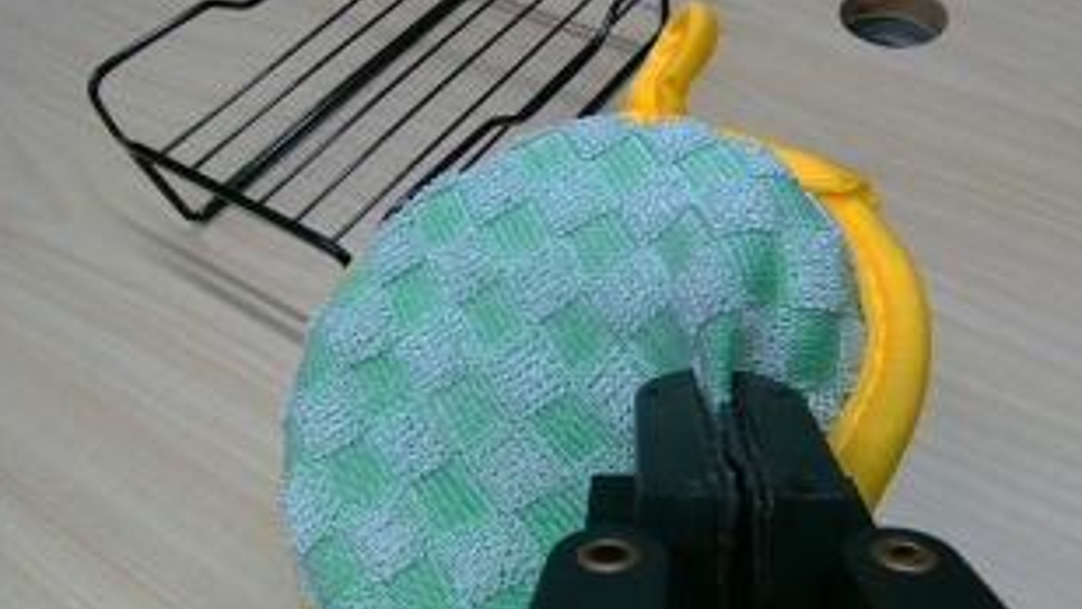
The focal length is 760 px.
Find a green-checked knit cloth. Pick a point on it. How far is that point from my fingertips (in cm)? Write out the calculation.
Where the fingertips would meet: at (706, 446), depth ≈ 11.2 cm
Green-checked knit cloth: at (625, 257), depth ≈ 12.5 cm
Forward = object depth − fingertip depth = 12.5 − 11.2 = 1.3 cm
Right of the fingertips ≈ -1.2 cm
Down from the fingertips ≈ -3.0 cm
Total distance = √(forward² + right² + down²) = √(1.3² + (-1.2)² + (-3.0)²) = 3.5 cm
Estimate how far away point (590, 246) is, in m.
0.128
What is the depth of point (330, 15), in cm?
37.5
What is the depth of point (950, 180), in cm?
29.9
